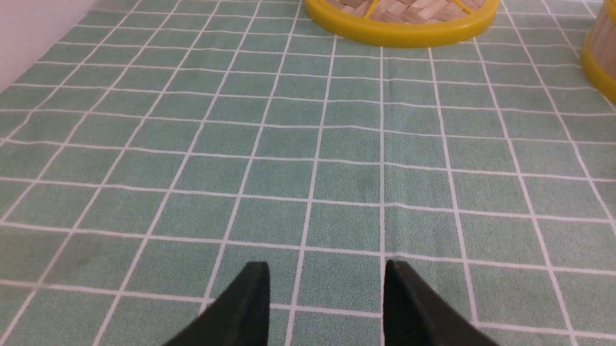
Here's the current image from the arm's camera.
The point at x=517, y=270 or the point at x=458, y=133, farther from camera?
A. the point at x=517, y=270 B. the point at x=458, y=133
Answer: B
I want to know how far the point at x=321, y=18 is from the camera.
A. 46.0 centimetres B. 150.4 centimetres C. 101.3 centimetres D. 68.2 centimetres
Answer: A
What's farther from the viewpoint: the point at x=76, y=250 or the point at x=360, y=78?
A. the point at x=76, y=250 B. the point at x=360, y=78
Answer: B
